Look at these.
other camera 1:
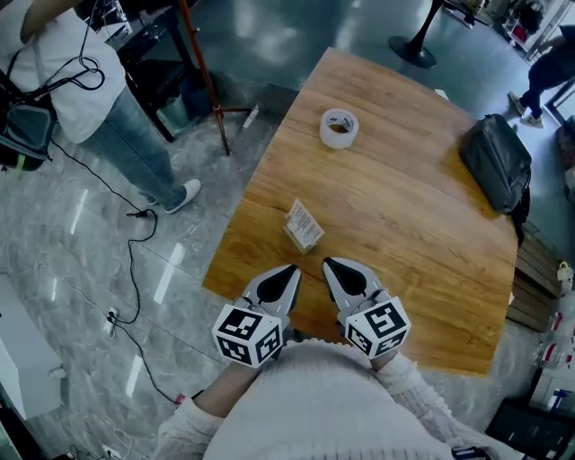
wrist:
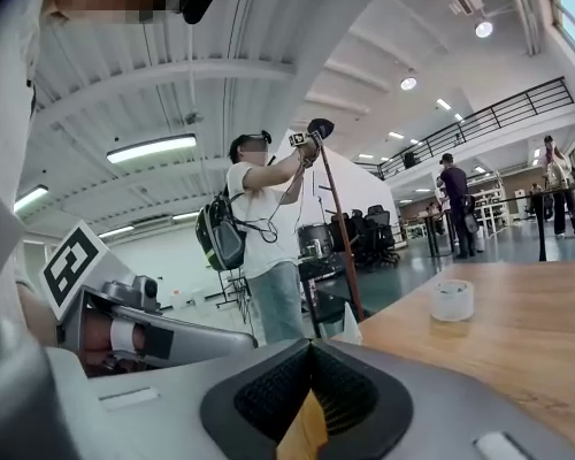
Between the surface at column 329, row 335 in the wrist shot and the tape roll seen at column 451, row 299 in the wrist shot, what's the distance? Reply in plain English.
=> distance from the surface at column 329, row 335 in the wrist shot to the tape roll seen at column 451, row 299 in the wrist shot is roughly 1.30 meters
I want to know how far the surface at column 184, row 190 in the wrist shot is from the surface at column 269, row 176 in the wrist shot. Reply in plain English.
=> Measured in 3D, the distance from the surface at column 184, row 190 in the wrist shot to the surface at column 269, row 176 in the wrist shot is 3.92 meters.
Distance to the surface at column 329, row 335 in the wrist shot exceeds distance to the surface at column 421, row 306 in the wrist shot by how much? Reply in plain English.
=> Taking the surface at column 421, row 306 in the wrist shot as the reference, the surface at column 329, row 335 in the wrist shot is farther away by 0.95 meters.
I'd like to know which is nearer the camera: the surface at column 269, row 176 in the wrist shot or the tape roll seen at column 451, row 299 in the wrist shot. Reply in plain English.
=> For the surface at column 269, row 176 in the wrist shot versus the tape roll seen at column 451, row 299 in the wrist shot, closer to the camera is the tape roll seen at column 451, row 299 in the wrist shot.
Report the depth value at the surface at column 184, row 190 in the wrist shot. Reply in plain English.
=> Judging by eye, the surface at column 184, row 190 in the wrist shot is 3.88 meters from the camera.
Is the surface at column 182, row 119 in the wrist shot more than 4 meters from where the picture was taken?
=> no
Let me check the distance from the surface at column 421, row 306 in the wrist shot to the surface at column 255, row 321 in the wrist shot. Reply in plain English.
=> The estimated distance from the surface at column 255, row 321 in the wrist shot to the surface at column 421, row 306 in the wrist shot is 2.74 meters.
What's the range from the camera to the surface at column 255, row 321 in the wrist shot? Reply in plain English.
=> From the lens, the surface at column 255, row 321 in the wrist shot is about 2.60 meters away.
